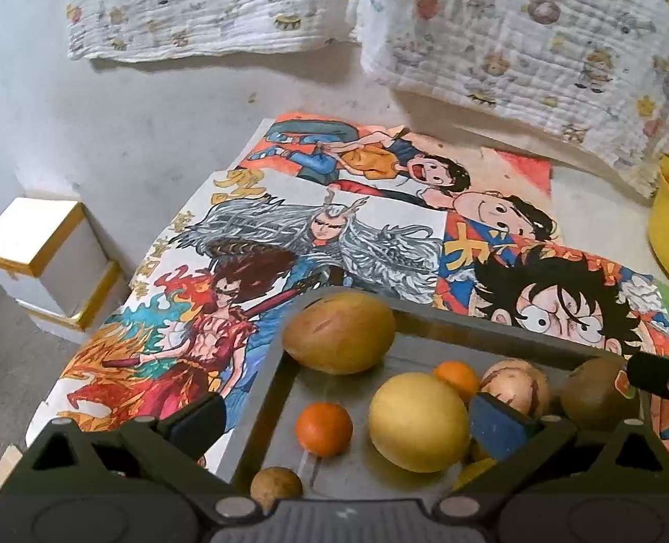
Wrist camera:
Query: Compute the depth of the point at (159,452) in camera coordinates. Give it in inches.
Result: I'd estimate 2.9in.
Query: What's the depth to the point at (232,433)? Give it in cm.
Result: 21.0cm, roughly.
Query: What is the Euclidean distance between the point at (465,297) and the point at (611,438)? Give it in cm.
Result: Roughly 24.8cm.
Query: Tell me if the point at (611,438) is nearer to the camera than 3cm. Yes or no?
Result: No
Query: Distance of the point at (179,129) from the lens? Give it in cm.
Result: I'd say 58.4cm.
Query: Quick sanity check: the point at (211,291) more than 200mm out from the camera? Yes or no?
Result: Yes
